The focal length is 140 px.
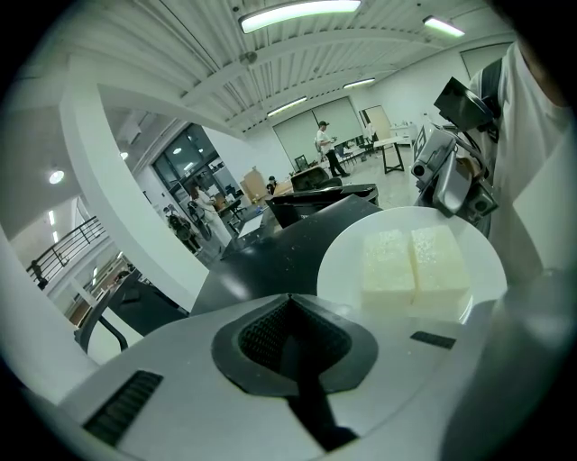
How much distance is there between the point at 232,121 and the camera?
455.9 centimetres

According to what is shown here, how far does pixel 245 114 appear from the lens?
455.1 centimetres

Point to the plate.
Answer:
(347, 262)

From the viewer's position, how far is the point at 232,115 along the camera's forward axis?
4302mm

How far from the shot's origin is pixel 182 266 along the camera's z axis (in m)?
0.93
